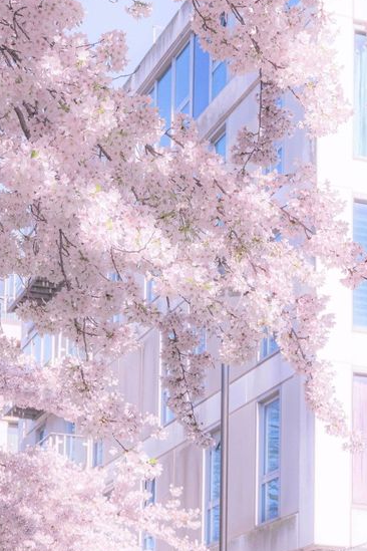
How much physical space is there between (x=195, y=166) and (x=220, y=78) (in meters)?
19.2

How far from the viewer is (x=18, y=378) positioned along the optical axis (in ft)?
59.9

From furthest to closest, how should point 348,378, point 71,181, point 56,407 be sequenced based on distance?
point 348,378 > point 56,407 > point 71,181

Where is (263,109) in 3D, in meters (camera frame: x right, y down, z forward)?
(0.54, -1.11, 10.51)

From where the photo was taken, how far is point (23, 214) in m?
8.46

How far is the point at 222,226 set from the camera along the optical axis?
911 centimetres

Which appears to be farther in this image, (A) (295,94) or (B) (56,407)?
(B) (56,407)

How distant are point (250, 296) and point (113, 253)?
4.33ft

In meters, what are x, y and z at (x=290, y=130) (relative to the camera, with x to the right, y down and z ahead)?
(0.73, -0.98, 10.66)

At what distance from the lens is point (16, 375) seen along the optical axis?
1829 cm

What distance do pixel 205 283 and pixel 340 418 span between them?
128 inches

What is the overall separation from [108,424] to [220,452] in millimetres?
17983

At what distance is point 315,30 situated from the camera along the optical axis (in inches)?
384

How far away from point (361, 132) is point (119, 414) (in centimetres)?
1319

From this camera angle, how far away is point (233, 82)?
26.8 m

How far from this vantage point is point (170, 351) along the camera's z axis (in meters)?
10.1

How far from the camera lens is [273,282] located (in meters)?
9.21

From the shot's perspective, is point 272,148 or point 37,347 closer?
point 272,148

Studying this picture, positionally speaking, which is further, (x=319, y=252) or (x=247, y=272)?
(x=319, y=252)

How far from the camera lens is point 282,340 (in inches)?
403

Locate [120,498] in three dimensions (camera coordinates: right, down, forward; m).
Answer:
(-0.95, 3.40, 24.33)

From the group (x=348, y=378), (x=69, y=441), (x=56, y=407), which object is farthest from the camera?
(x=69, y=441)

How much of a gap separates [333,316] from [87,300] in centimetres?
245
